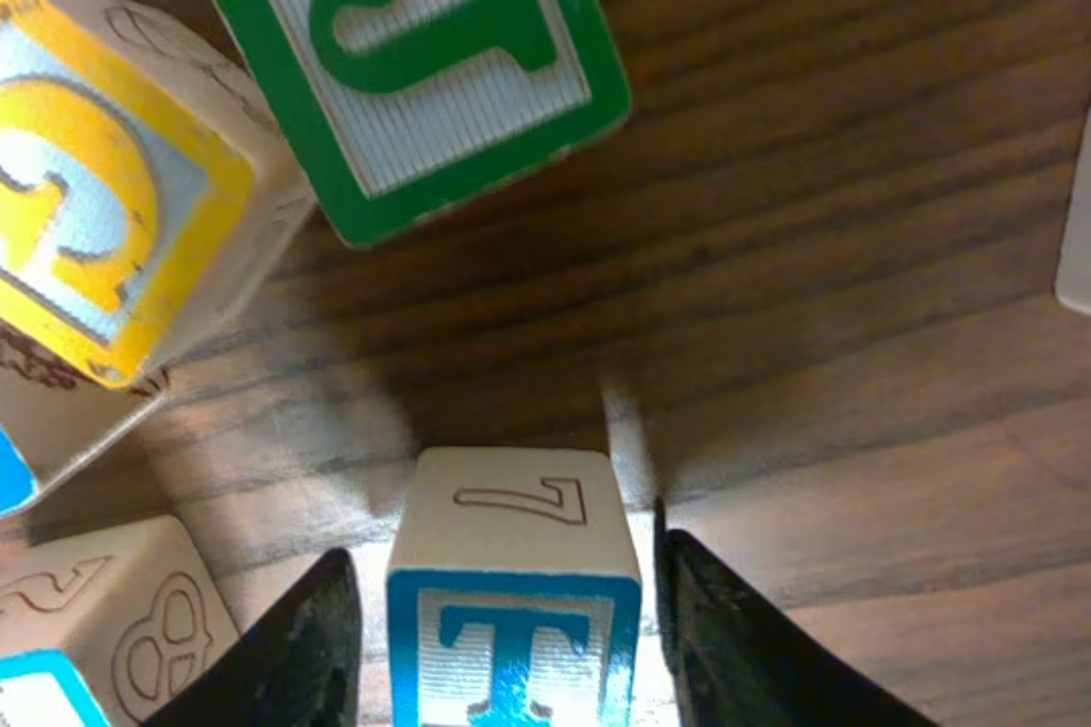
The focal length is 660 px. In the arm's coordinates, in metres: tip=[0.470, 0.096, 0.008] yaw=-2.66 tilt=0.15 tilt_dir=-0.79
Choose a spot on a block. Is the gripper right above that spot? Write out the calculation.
Block: pixel (514, 584)
Spot straight below the gripper: (491, 600)
Offset right in the picture: about 0.004 m
Offset up in the picture: about 0.015 m
Picture right, in the arm's axes = (cos(yaw), sin(yaw)) = (cos(-2.66), sin(-2.66)) = (-0.886, -0.463)
Picture up, in the arm's axes = (-sin(yaw), cos(yaw)) = (0.463, -0.886)
Move = offset right * picture right + offset up * picture up = 0.004 * (-0.886, -0.463) + 0.015 * (0.463, -0.886) = (0.003, -0.015) m
New position = tip + move = (0.470, 0.096) + (0.003, -0.015) = (0.473, 0.081) m
Distance to move = sqrt(0.003^2 + (-0.015)^2) = 0.015 m
Lined up (within 0.02 m)? 0.015 < 0.02, so yes
